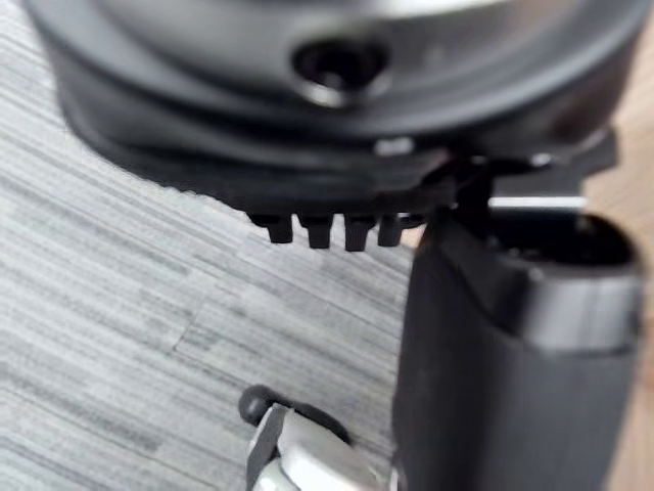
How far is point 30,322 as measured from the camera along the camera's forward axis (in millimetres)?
447

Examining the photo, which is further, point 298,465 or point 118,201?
point 118,201

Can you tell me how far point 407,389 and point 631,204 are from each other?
0.39 metres

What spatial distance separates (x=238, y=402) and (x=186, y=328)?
0.15m

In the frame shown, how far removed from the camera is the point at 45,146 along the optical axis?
0.53 metres

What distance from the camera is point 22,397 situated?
16.49 inches

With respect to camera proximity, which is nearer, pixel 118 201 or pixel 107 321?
pixel 107 321

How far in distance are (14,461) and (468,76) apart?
0.64 metres

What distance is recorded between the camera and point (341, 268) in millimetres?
601

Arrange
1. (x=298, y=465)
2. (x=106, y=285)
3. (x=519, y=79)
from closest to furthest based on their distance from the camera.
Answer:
(x=519, y=79)
(x=298, y=465)
(x=106, y=285)

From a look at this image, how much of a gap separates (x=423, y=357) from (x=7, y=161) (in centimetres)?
75.2

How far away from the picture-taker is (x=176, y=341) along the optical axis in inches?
19.41

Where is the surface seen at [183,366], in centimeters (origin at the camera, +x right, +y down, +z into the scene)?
(-24.7, 16.0, 48.1)

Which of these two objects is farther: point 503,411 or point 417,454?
point 417,454

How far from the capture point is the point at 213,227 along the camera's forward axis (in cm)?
56.3

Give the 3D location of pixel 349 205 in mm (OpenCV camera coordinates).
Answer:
(2, -13, 66)

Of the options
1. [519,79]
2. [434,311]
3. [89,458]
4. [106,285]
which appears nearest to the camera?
[519,79]

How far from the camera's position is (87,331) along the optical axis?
462 millimetres

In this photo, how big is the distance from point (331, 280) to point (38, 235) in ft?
1.59

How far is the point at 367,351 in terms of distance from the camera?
1.845 feet

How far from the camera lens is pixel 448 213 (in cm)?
6.3

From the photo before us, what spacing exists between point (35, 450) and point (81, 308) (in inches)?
7.73

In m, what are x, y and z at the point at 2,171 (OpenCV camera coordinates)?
(-0.564, -0.158, 0.497)
